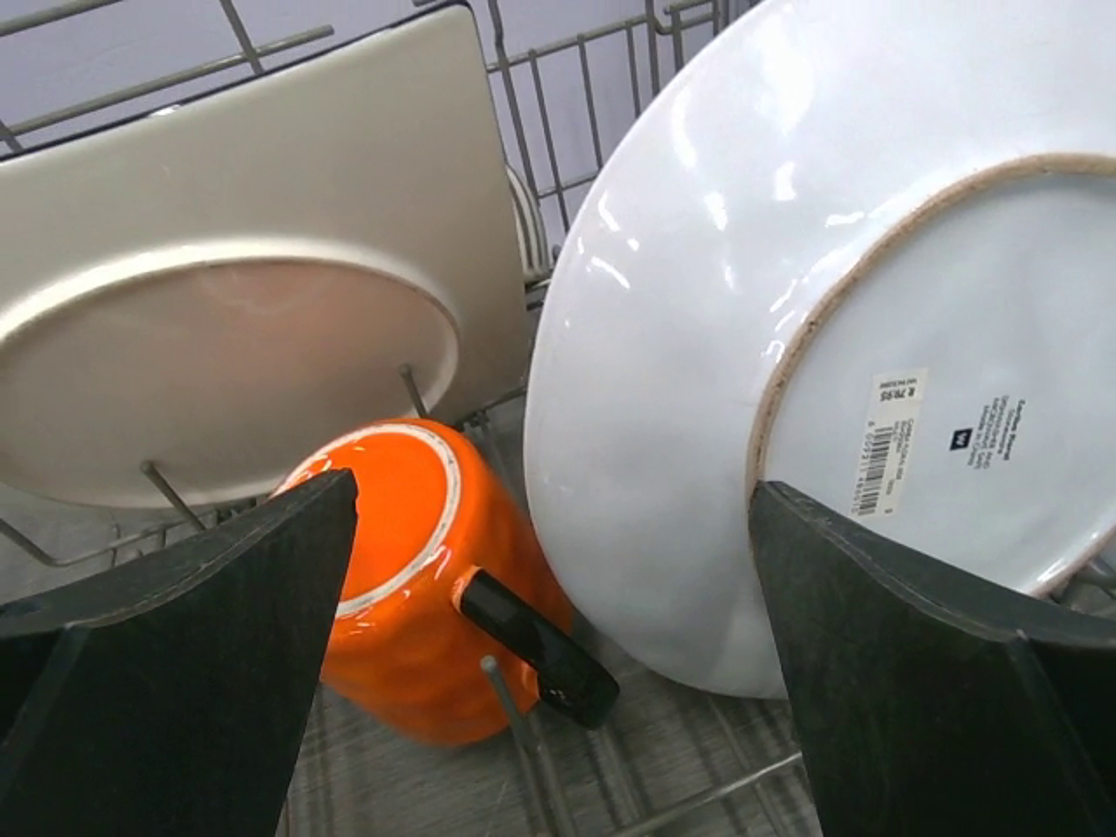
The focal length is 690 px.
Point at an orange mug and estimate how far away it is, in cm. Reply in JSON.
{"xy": [447, 550], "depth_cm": 18.7}
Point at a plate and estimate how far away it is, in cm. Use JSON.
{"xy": [834, 286], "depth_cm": 12.9}
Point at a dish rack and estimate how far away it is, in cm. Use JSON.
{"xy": [684, 762], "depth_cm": 25.4}
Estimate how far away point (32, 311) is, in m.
0.169
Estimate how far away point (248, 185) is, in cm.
16.9
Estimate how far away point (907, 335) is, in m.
0.141
